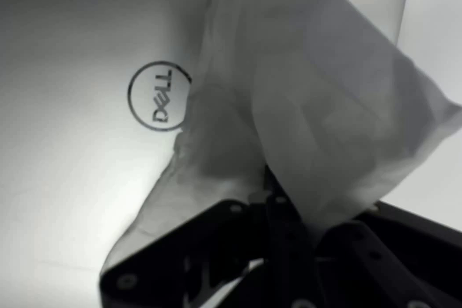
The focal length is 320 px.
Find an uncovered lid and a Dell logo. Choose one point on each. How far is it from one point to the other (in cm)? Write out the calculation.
Uncovered lid: pixel (46, 167), depth ≈ 18.7 cm
Dell logo: pixel (160, 95), depth ≈ 17.6 cm
Offset in the image plane ≈ 7.8 cm
Depth offset = 18.7 − 17.6 = 1.1 cm
Total distance = √(offset in the image plane² + depth offset²) = √(7.8² + 1.1²) = 7.9 cm
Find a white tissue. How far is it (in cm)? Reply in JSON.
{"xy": [333, 113], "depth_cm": 11.9}
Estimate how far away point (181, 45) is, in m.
0.171
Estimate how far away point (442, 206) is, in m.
0.190
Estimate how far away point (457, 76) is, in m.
0.176
